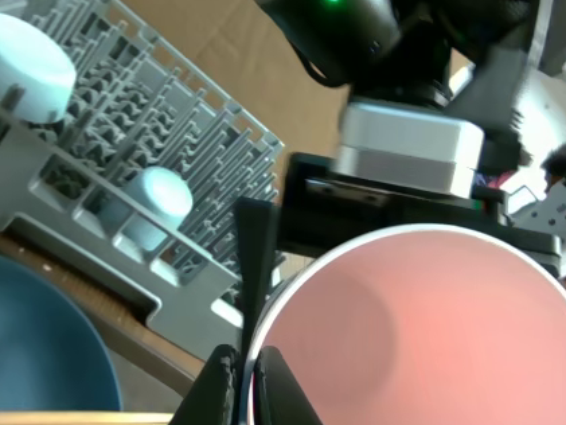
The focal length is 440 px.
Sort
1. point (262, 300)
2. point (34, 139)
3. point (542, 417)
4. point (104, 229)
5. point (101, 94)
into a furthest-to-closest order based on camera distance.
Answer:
point (101, 94) > point (104, 229) > point (34, 139) > point (262, 300) > point (542, 417)

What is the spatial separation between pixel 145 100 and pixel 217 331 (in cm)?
44.8

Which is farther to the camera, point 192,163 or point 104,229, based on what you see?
point 192,163

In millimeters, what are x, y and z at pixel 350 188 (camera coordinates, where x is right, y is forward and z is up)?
(30, 204, 11)

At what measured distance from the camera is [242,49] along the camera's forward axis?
2.782 feet

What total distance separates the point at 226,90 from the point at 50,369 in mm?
695

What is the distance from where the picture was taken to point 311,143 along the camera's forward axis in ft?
3.134

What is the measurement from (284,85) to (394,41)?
69.2 centimetres

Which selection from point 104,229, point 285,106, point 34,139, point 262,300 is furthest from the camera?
point 285,106

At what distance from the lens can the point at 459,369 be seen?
119mm

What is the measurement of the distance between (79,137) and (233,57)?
17.24 inches

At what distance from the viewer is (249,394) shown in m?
0.082

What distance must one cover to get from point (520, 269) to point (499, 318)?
1.5 cm

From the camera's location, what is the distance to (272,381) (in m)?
0.075

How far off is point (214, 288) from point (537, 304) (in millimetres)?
314

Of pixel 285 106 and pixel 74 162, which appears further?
pixel 285 106

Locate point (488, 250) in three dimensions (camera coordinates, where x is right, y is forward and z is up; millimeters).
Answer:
(47, 105, -9)

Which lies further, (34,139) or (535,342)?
(34,139)

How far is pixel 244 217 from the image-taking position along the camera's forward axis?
0.643ft

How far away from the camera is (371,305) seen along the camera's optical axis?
123mm

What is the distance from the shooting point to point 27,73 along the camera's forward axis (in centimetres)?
37.1

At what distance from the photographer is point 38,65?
1.273ft

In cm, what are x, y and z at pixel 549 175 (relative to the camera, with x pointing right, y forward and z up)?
(23.9, 41.5, 3.3)
